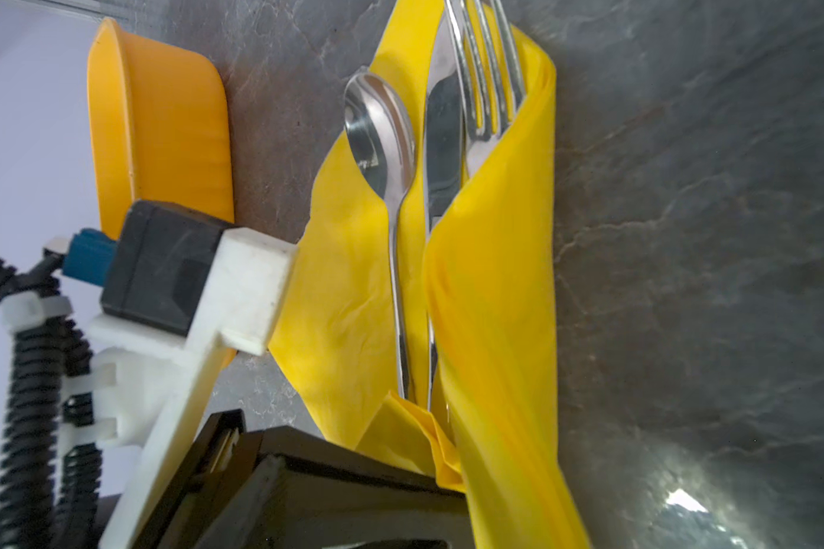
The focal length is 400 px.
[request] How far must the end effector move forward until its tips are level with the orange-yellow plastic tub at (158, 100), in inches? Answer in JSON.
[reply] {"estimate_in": 8}
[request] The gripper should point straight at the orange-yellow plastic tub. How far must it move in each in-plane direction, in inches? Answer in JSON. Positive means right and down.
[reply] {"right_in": -5, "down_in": -2}
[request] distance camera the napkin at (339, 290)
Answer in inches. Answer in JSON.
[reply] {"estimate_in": 8}
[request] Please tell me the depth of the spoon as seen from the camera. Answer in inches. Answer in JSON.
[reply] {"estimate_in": 6}
